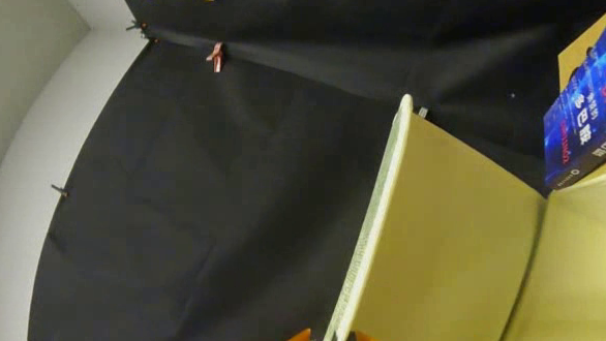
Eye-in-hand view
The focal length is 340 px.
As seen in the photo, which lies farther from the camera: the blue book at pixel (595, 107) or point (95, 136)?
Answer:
Point (95, 136).
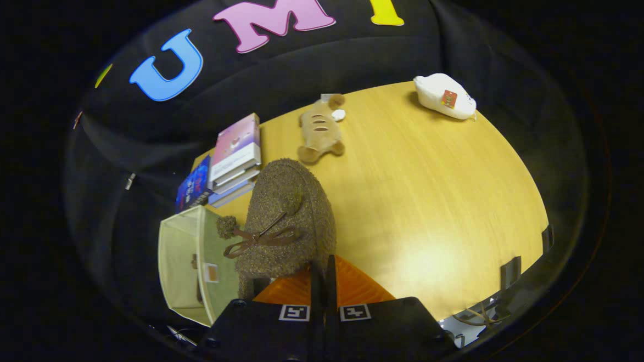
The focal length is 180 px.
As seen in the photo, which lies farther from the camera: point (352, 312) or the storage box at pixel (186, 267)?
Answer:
The storage box at pixel (186, 267).
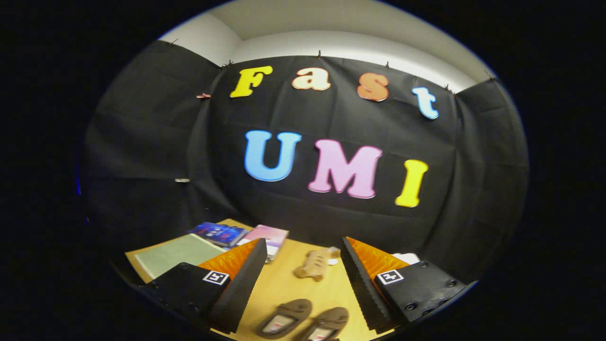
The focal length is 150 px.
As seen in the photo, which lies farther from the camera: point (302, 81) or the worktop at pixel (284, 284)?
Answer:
Point (302, 81).
